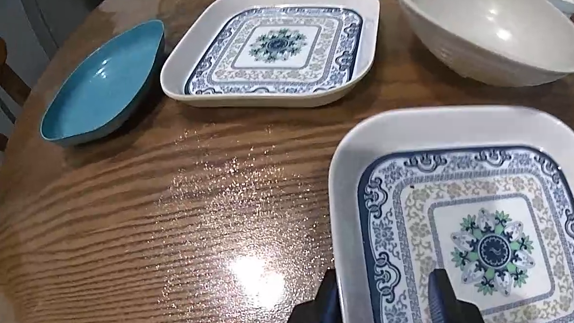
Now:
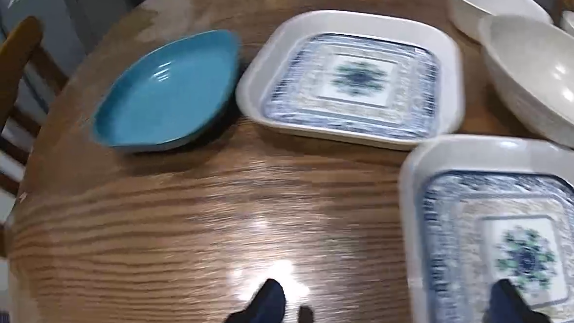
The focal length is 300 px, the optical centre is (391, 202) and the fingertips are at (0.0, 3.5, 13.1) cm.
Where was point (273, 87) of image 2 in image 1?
[196, 65]
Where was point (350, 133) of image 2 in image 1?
[261, 98]
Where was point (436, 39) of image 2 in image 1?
out of view
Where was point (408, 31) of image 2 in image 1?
out of view
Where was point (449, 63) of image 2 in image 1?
[372, 18]
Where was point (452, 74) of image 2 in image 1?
[373, 28]
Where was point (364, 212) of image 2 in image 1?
[272, 173]
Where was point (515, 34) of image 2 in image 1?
out of view
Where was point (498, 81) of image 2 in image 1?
[417, 27]
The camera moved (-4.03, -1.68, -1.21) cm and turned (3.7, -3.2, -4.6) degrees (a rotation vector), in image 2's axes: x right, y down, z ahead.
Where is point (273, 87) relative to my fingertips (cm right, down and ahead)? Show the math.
Same point in image 1: (196, 65)
Lens distortion: too large to triangulate
Depth ~ 20.2 cm
Right of the camera ~ -8.9 cm
Down from the camera ~ -8.6 cm
From the fingertips = (right, down, depth) - fingertips = (-8.9, -8.6, 20.2) - (0.0, 3.5, 13.1) = (-8.9, -12.1, 7.1) cm
Between the fingers? no
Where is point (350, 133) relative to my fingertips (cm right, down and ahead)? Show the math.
Same point in image 1: (261, 98)
Lens distortion: too large to triangulate
Depth ~ 16.9 cm
Right of the camera = (x - centre x) * depth / focal length = (350 - 391) * 16.9 / 300 = -2.3 cm
Down from the camera = (y - centre y) * depth / focal length = (133 - 202) * 16.9 / 300 = -3.9 cm
From the fingertips = (right, down, depth) - fingertips = (-2.3, -3.9, 16.9) - (0.0, 3.5, 13.1) = (-2.3, -7.4, 3.8) cm
Between the fingers? no
